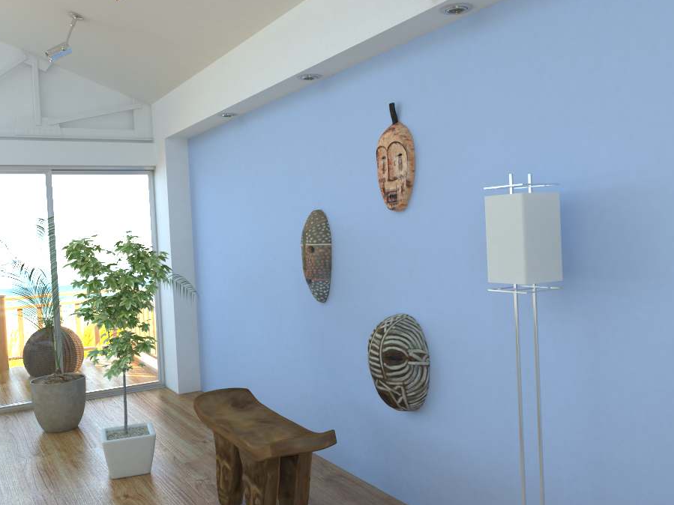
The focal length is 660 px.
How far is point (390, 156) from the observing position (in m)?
3.12

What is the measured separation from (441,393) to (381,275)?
67 centimetres

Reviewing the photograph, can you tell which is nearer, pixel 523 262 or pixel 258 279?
pixel 523 262

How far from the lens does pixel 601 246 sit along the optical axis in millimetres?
2224

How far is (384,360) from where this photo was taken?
9.98ft

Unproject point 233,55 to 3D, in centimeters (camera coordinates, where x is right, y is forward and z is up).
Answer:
(-67, 427, 127)

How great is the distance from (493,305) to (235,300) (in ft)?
8.98

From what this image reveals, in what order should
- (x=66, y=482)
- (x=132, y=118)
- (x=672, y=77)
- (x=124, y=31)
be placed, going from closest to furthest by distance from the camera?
(x=672, y=77) < (x=66, y=482) < (x=124, y=31) < (x=132, y=118)

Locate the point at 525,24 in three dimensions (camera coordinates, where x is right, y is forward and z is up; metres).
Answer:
(0.69, 2.44, 0.84)

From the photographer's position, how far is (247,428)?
314 centimetres

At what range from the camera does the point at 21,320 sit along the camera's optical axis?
213 inches

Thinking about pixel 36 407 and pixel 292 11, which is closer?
pixel 292 11

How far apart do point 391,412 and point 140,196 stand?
3.58 m

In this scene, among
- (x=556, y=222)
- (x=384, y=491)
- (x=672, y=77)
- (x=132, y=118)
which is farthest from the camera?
(x=132, y=118)

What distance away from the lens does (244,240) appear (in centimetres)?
480

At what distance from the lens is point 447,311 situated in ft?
9.57

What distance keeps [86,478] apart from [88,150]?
290 cm

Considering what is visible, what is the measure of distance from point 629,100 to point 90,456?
12.1ft

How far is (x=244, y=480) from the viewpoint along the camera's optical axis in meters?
3.10

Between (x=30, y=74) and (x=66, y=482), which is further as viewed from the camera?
(x=30, y=74)

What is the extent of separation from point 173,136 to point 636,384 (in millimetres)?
4367

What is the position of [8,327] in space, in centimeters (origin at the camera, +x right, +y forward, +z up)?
(-267, 536, -61)

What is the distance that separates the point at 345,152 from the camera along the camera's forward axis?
3548mm
